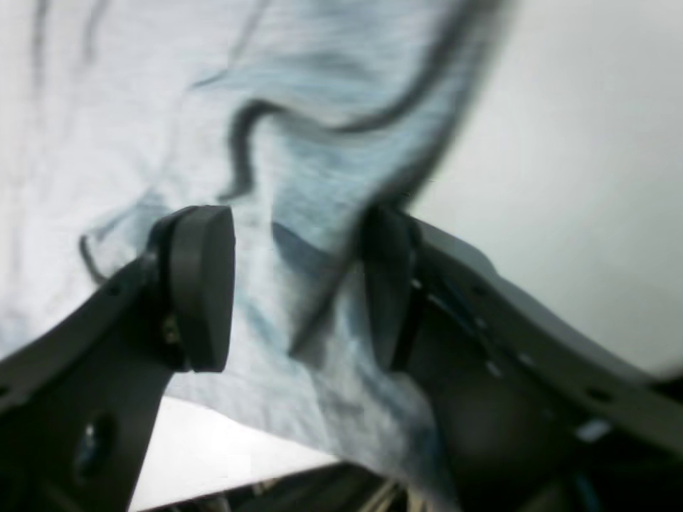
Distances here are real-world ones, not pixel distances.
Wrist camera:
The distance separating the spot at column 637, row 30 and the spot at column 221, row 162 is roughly 13.2 cm.
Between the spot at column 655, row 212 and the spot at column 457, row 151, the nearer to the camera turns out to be the spot at column 655, row 212.
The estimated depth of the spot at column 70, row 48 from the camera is 22.5 cm.
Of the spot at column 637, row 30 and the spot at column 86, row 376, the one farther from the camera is the spot at column 637, row 30.
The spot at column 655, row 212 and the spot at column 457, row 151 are 4.5 cm apart.
